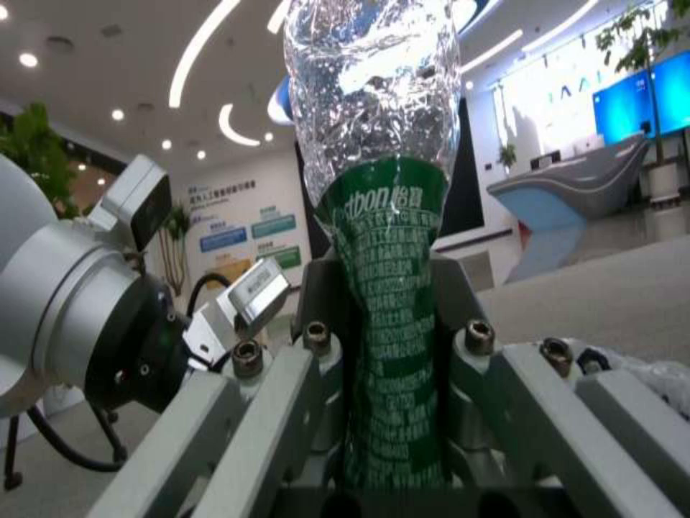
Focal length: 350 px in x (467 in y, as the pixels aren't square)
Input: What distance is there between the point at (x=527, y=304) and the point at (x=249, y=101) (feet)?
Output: ~15.3 ft
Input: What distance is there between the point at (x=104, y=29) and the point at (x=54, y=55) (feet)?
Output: ~2.1 ft
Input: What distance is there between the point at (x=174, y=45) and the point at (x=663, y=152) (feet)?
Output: ~23.1 ft
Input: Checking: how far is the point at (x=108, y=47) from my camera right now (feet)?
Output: ~12.1 ft
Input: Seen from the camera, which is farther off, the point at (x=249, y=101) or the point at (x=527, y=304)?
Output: the point at (x=249, y=101)
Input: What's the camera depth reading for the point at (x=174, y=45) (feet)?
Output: ~12.8 ft
